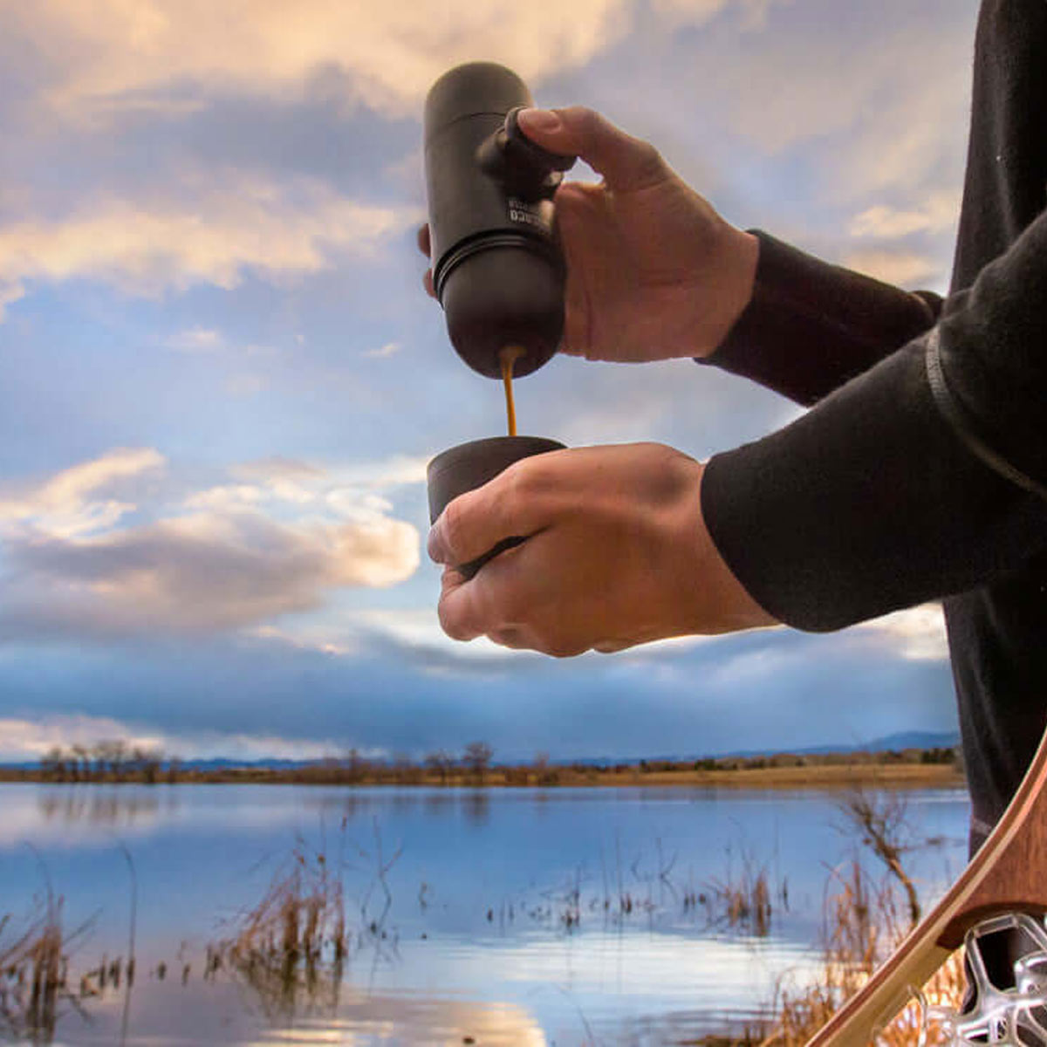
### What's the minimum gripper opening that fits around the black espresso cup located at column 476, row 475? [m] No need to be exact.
A gripper closing on the black espresso cup located at column 476, row 475 needs an opening of about 0.07 metres.

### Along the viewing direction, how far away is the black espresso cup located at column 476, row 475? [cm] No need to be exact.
Along the camera's viewing axis, the black espresso cup located at column 476, row 475 is 68 centimetres out.

